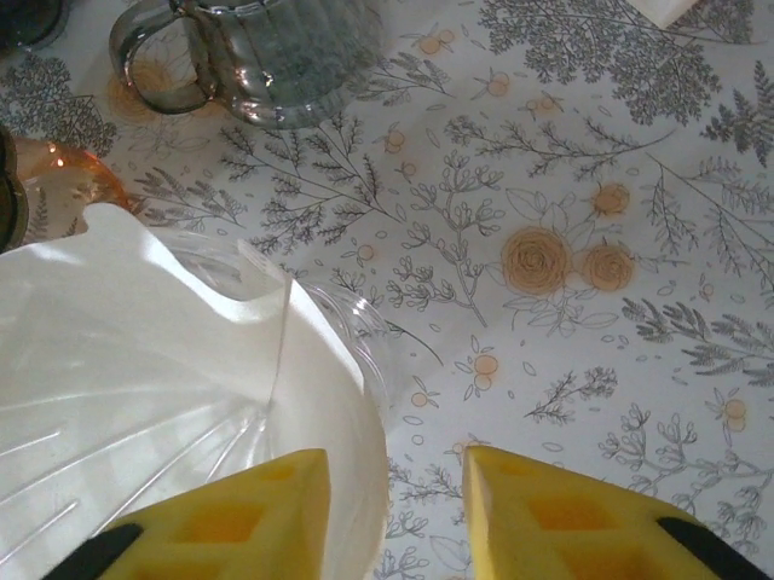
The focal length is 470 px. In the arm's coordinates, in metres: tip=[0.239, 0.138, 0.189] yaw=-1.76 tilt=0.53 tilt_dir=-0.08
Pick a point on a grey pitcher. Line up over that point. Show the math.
Grey pitcher: pixel (283, 63)
Going straight down, the gripper lands at: (412, 379)
Offset right in the picture ≈ -0.058 m
Offset up in the picture ≈ 0.158 m
Picture right, in the arm's axes = (cos(yaw), sin(yaw)) = (cos(-1.76), sin(-1.76)) = (-0.188, -0.982)
Picture up, in the arm's axes = (-sin(yaw), cos(yaw)) = (0.982, -0.188)
Move = offset right · picture right + offset up · picture up = -0.058 · (-0.188, -0.982) + 0.158 · (0.982, -0.188) = (0.166, 0.027) m
Goal = tip + move = (0.239, 0.138) + (0.166, 0.027) = (0.405, 0.165) m
Distance to move = √(0.166² + 0.027²) = 0.168 m
Lined up already (within 0.02 m)? 0.168 ≥ 0.02, so no
